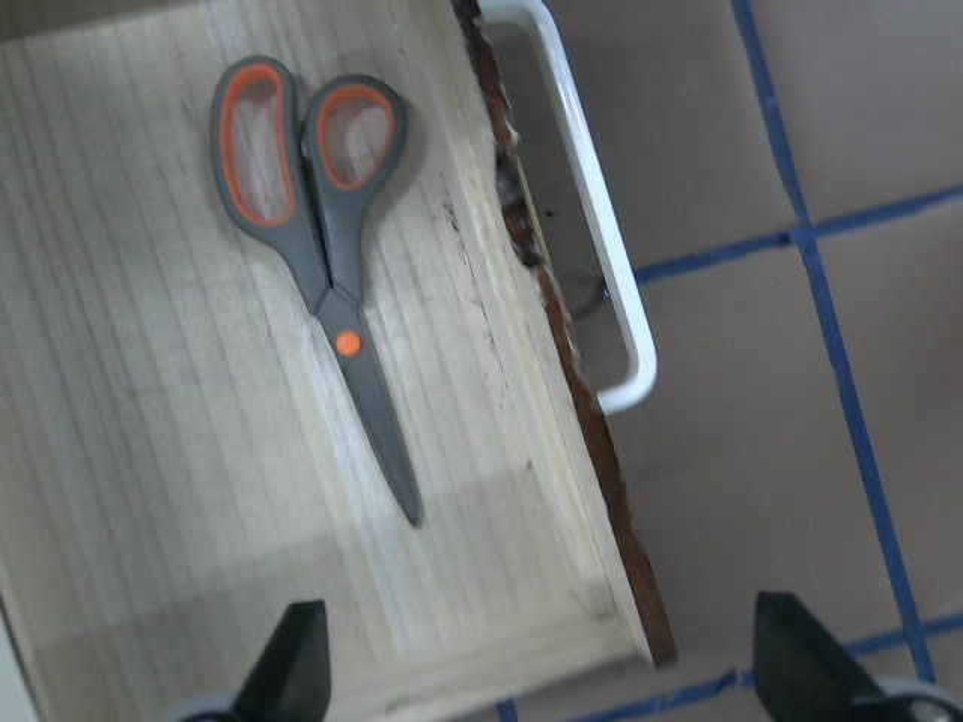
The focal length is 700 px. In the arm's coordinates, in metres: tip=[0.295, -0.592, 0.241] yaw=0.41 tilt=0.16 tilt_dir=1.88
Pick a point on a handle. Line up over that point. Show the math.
Handle: pixel (566, 116)
Spot straight below the gripper: (510, 515)
Offset right in the image ≈ 0.024 m
Offset up in the image ≈ 0.154 m
Image right, in the arm's axes = (cos(yaw), sin(yaw)) = (cos(0.41), sin(0.41)) = (0.917, 0.399)
Image up, in the arm's axes = (-sin(yaw), cos(yaw)) = (-0.399, 0.917)
Move = offset right · image right + offset up · image up = 0.024 · (0.917, 0.399) + 0.154 · (-0.399, 0.917) = (-0.039, 0.151) m
New position = tip + move = (0.295, -0.592) + (-0.039, 0.151) = (0.256, -0.441) m
Distance to move = √((-0.039)² + 0.151²) = 0.156 m
Already lined up (within 0.02 m)? 0.156 ≥ 0.02, so no
